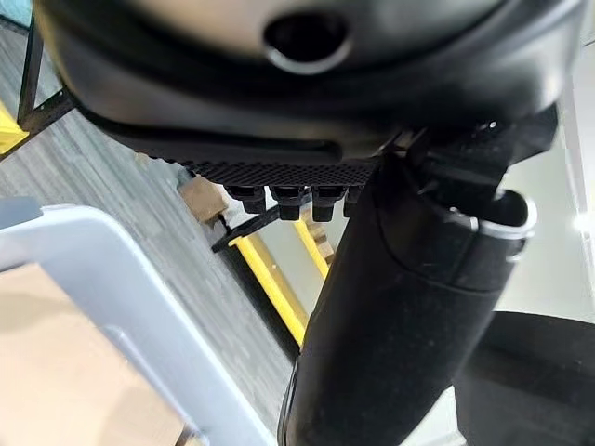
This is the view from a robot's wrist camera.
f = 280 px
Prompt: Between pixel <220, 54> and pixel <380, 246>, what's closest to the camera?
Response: pixel <220, 54>

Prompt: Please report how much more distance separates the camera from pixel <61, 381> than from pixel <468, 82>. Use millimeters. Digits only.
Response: 237

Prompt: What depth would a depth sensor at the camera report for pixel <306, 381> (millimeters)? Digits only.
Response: 96

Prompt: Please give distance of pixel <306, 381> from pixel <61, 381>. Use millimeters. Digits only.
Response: 334

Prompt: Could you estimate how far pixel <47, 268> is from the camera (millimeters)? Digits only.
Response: 362

